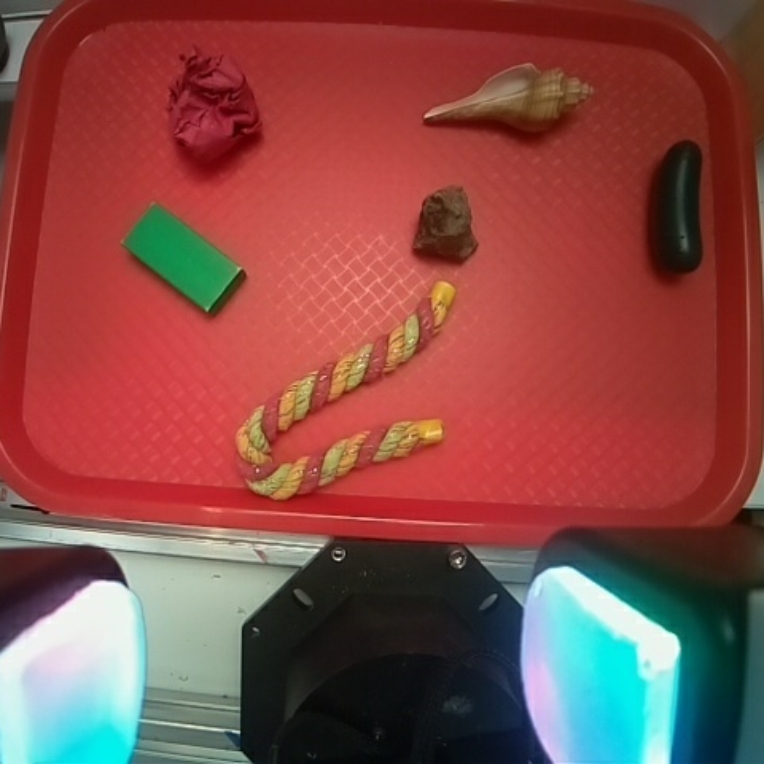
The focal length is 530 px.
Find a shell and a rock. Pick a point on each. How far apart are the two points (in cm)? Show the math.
Shell: at (514, 99), depth ≈ 27.1 cm
Rock: at (444, 225), depth ≈ 26.2 cm
Offset across the image ≈ 8.3 cm
Depth offset = 27.1 − 26.2 = 0.9 cm
Distance = √(offset across the image² + depth offset²) = √(8.3² + 0.9²) = 8.3 cm
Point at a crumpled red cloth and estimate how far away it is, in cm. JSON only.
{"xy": [212, 105], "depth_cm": 26.3}
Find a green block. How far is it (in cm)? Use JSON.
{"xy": [182, 257], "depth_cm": 27.4}
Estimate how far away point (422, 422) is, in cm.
26.6
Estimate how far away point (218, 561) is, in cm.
27.6
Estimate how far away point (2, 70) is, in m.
0.296
